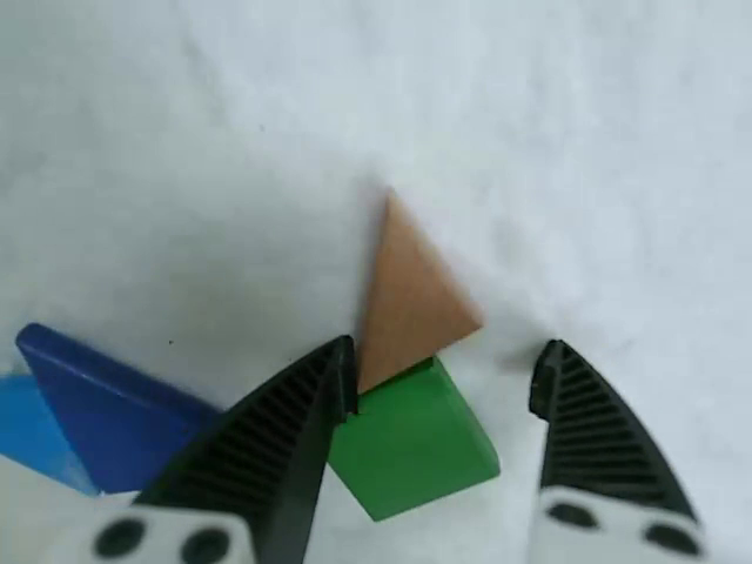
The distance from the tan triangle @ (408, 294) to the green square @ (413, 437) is 36 millimetres.
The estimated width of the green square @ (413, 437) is 36 millimetres.
